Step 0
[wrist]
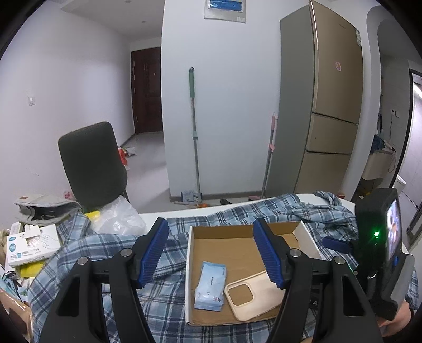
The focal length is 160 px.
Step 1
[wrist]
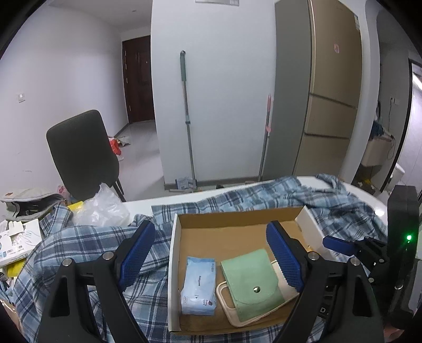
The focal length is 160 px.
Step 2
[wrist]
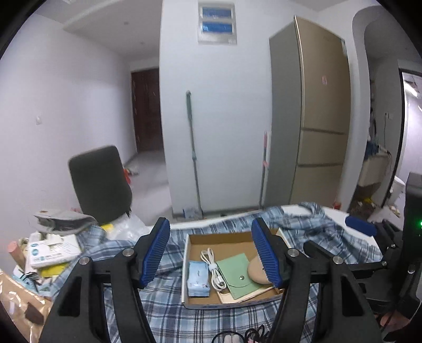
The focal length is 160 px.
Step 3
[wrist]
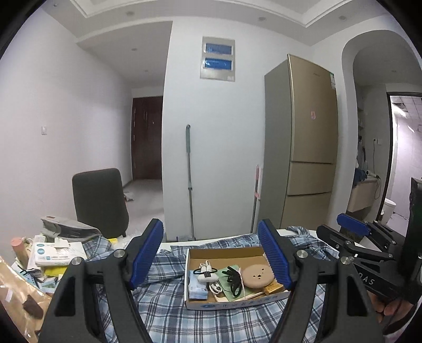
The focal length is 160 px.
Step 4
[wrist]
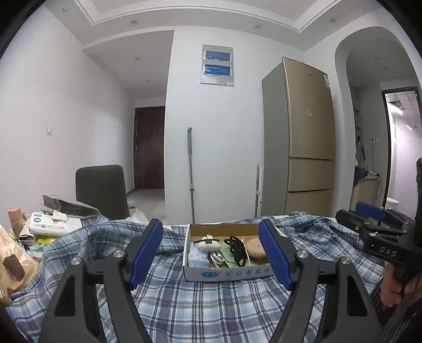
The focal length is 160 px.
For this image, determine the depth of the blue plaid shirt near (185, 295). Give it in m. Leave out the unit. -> 0.2
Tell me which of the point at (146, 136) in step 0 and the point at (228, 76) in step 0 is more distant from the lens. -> point at (146, 136) in step 0
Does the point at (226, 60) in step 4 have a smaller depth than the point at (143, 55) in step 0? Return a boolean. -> True
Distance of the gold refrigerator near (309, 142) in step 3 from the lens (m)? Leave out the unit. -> 1.0
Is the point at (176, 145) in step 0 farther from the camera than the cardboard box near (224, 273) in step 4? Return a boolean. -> True
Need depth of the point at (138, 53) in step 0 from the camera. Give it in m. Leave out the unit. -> 2.7
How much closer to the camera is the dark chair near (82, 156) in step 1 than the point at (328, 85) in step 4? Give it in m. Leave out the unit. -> 0.3
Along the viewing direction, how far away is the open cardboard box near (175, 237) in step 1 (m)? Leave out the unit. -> 0.2
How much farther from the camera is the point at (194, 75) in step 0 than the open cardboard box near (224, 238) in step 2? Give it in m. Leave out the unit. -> 0.6
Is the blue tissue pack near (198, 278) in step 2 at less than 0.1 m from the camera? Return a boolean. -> False
